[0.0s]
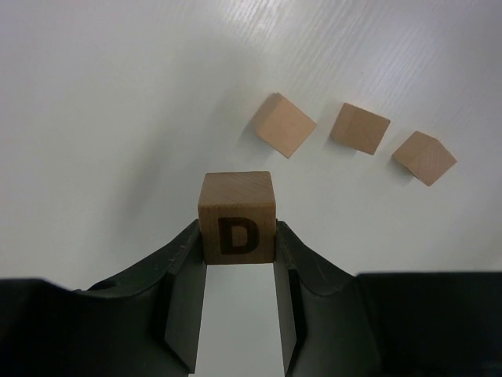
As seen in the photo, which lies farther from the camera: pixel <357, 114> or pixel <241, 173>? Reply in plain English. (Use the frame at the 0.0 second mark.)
Pixel <357, 114> is the more distant one.
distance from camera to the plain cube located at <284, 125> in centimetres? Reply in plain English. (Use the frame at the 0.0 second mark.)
Somewhere near 20.0 cm.
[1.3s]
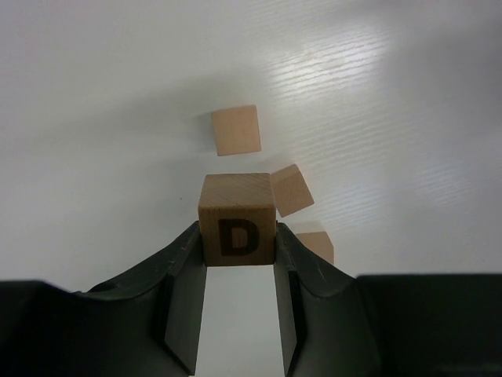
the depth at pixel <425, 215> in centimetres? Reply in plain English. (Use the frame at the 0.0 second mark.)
Depth: 30.2 cm.
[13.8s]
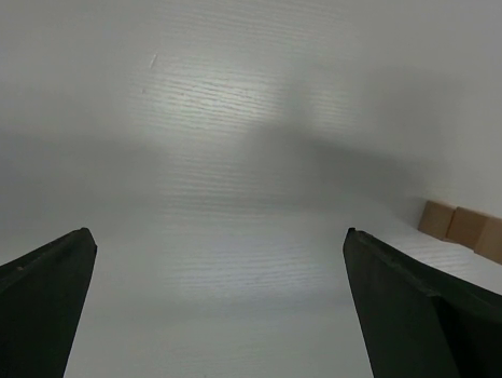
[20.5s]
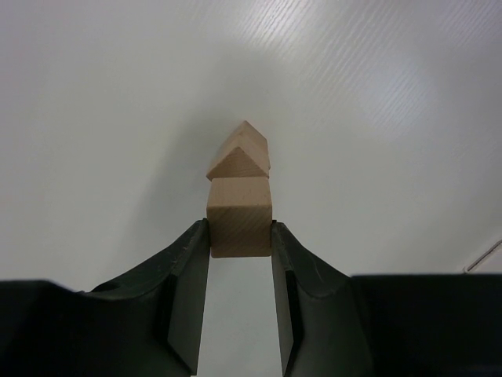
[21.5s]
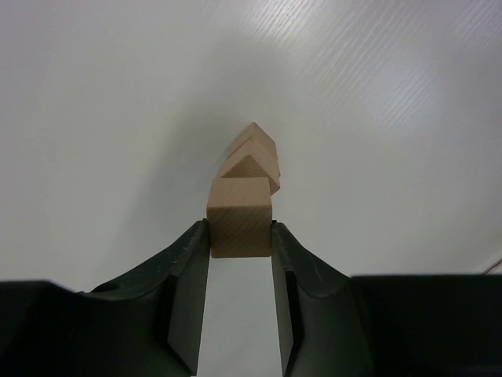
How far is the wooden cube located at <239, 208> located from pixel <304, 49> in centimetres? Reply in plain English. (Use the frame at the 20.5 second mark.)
About 19.6 cm apart.
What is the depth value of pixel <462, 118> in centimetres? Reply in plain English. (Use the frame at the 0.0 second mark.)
Close to 26.5 cm.
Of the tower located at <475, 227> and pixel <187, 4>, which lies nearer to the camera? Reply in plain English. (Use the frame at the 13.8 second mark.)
Pixel <187, 4> is closer.
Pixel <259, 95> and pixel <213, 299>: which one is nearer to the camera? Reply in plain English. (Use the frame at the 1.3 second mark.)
Going with pixel <259, 95>.
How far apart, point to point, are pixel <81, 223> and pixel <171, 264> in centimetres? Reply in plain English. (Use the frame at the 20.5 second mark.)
Roughly 30.8 cm in a straight line.
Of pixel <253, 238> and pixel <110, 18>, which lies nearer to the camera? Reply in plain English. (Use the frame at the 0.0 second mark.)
Should be pixel <253, 238>.
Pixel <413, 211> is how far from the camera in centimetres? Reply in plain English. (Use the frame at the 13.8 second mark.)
About 38.5 cm from the camera.
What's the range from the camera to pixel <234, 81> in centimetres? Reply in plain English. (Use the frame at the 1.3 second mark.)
Roughly 24.8 cm from the viewpoint.
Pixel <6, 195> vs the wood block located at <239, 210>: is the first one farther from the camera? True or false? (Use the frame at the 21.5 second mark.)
true
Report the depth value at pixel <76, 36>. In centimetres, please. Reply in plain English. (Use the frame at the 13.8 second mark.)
About 25.0 cm.
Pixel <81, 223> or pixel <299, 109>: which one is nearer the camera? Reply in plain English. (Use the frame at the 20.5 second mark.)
Pixel <299, 109>.
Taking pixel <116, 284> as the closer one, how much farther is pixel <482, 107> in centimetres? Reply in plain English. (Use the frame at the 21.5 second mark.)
I'd say 20.9 cm.
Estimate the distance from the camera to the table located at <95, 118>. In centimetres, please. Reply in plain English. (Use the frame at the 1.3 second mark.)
The table located at <95, 118> sits about 25.7 cm away.
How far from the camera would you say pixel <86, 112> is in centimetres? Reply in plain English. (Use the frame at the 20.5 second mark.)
29.7 cm.
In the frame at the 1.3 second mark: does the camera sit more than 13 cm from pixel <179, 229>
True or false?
true
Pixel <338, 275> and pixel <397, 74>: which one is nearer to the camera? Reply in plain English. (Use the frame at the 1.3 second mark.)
Pixel <338, 275> sits closer.
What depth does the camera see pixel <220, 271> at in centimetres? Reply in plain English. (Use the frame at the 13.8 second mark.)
Looks like 32.4 cm.
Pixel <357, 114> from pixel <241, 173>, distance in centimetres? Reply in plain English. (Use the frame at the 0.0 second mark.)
Roughly 13.2 cm in a straight line.
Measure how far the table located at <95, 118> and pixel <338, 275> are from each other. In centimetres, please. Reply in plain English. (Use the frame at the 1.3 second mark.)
roughly 25.0 cm
